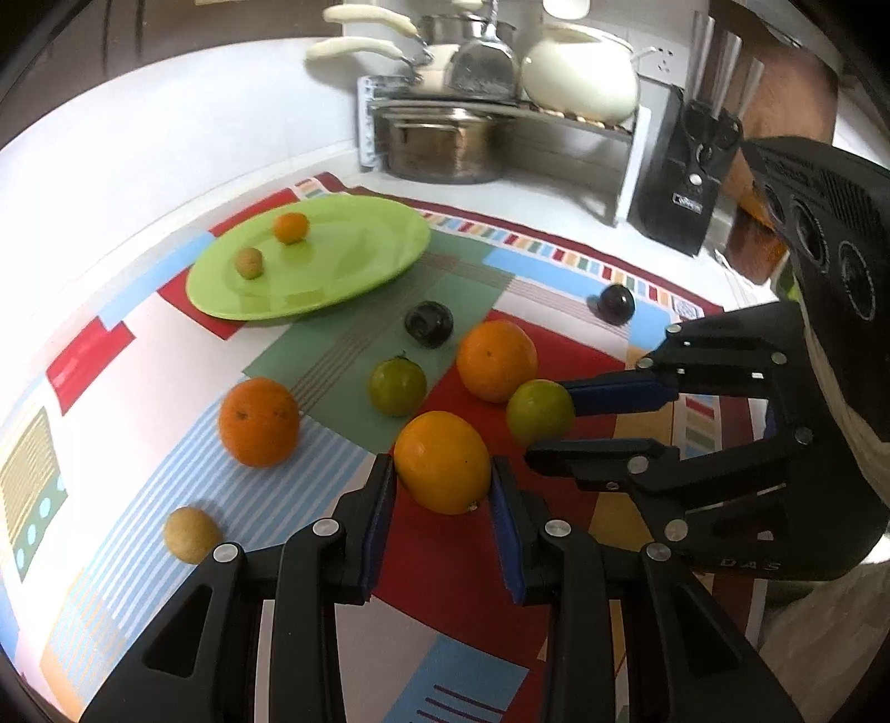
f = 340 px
Query: If a sideways scanning beam hits the small brown kiwi at 248,262 after the yellowish fruit at 443,462, is it travelling toward the right or left?
1: right
2: left
Result: 2
Query: A list sorted from nearest to farthest from the camera puts the yellowish fruit at 443,462 before the small brown kiwi at 248,262. Is that order wrong or correct?
1: correct
2: wrong
Result: 1
Query: To widen the gap between the yellowish fruit at 443,462 and the small brown kiwi at 248,262 by nudging only the small brown kiwi at 248,262, which side of the small brown kiwi at 248,262 do you touch, right or left, in the camera's view?
1: left
2: right
Result: 2
Query: If a portrait-mode effect kept the foreground crisp and blurred the background, which of the yellowish fruit at 443,462 or the small brown kiwi at 248,262 would end up blurrier?
1: the yellowish fruit
2: the small brown kiwi
Result: 2
